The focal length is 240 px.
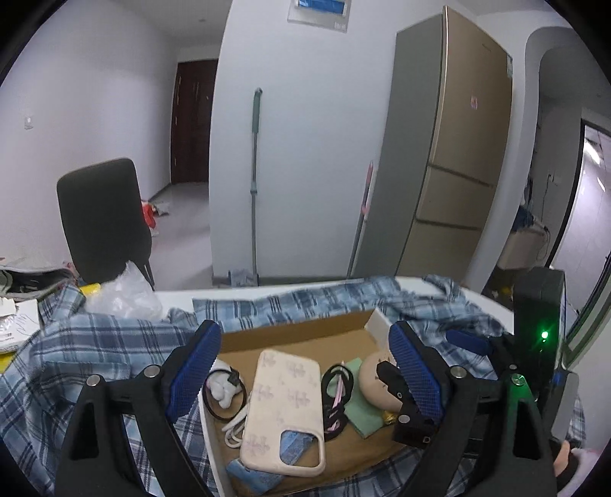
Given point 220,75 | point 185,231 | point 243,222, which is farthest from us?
point 185,231

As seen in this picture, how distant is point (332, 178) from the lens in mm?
1262

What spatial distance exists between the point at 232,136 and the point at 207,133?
271.5 cm

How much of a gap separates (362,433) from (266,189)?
121.2 cm

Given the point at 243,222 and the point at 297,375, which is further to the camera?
the point at 243,222

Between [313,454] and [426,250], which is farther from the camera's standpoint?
[426,250]

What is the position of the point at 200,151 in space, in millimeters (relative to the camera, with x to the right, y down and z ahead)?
(-1689, -1713, 3232)

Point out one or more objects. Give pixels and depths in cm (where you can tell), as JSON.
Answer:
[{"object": "cable", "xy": [235, 429]}, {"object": "cream phone case", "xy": [283, 401], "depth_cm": 19.5}, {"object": "crumpled clear plastic bag", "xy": [122, 294]}, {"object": "tall fridge", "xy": [451, 153], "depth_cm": 77.6}, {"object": "blue fabric strap", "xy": [293, 447], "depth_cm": 15.6}]

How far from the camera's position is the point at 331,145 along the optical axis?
3.819ft

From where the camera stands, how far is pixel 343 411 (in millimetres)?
206

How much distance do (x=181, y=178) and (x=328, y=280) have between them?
3.222 m

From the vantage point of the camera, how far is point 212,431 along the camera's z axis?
0.510ft

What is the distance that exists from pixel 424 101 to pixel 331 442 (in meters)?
1.164

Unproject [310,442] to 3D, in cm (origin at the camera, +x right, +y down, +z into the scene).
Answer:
(0.5, 17.0, 16.8)

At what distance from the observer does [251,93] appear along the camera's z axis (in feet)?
3.115

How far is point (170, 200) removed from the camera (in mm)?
2836

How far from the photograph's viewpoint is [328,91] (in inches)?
39.57

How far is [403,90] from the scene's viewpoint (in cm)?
90.1
